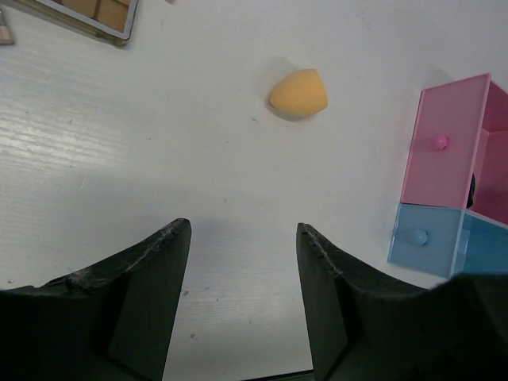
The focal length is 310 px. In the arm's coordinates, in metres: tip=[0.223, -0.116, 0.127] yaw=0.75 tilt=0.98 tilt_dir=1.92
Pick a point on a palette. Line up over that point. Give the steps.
Palette: at (108, 19)
Where the gripper would land: (173, 212)
Gap right in the image ~ -0.050 m
Gap up in the image ~ 0.135 m
Image right, in the arm's axes = (cos(yaw), sin(yaw)) = (cos(0.75), sin(0.75)) = (0.732, 0.682)
Image up, in the arm's axes = (-sin(yaw), cos(yaw)) = (-0.682, 0.732)
Move = gap right * image right + gap up * image up = -0.050 * (0.732, 0.682) + 0.135 * (-0.682, 0.732) = (-0.129, 0.065) m
Target = tip + move = (0.223, -0.116) + (-0.129, 0.065) = (0.094, -0.051) m
Distance to move = sqrt((-0.129)**2 + 0.065**2) = 0.144 m
Lined up already (within 0.02 m)? 0.144 >= 0.02, so no
